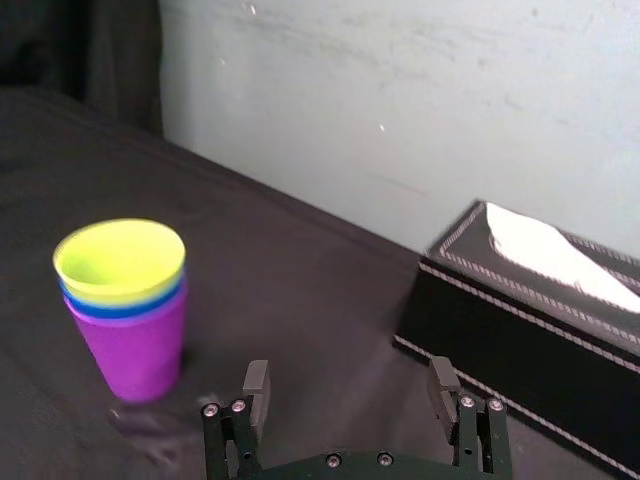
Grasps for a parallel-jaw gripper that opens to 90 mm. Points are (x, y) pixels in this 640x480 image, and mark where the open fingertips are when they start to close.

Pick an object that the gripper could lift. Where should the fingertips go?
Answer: [[44, 308], [203, 277]]

